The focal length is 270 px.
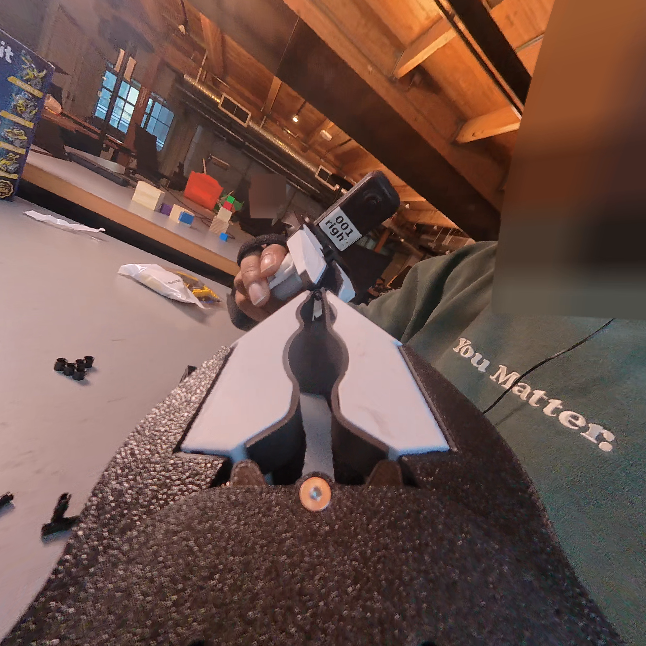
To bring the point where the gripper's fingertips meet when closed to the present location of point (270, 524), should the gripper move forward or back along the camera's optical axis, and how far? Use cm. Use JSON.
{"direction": "back", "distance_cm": 10.5}

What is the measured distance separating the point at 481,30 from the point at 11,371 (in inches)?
137.34

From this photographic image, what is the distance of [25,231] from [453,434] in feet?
1.926

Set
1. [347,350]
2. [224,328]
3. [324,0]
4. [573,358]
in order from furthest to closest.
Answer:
[324,0], [224,328], [573,358], [347,350]

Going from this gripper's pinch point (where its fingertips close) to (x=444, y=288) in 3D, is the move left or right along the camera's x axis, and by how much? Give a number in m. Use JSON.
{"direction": "right", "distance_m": 0.169}

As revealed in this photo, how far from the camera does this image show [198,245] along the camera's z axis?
0.603 meters

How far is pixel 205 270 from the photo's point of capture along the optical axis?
25.60 inches

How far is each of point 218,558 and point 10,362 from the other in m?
0.269

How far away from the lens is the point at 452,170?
4.137m

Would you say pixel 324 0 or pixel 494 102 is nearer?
pixel 324 0

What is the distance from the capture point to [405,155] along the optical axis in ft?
12.763

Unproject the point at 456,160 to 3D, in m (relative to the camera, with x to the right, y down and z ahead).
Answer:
(2.012, -2.442, 4.077)

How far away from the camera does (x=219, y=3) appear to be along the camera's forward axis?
2.959m

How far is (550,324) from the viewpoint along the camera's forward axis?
22.5cm

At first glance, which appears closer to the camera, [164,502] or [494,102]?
[164,502]

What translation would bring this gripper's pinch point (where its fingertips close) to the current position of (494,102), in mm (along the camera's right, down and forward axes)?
(2063, -2649, 3116)

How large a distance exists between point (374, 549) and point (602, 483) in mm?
193

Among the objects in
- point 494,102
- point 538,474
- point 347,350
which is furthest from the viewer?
point 494,102

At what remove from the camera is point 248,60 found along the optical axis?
4849 mm

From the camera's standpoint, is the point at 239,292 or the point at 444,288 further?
the point at 444,288

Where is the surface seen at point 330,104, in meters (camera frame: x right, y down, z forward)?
(0.100, -2.775, 3.441)

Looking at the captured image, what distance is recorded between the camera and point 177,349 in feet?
1.067

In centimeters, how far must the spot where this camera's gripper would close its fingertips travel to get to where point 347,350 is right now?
6.3

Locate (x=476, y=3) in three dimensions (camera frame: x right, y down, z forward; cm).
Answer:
(119.5, -248.0, 210.4)

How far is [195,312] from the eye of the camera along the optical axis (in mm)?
442

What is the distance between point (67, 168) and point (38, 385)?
2.199 ft

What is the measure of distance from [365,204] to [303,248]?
12.3 centimetres
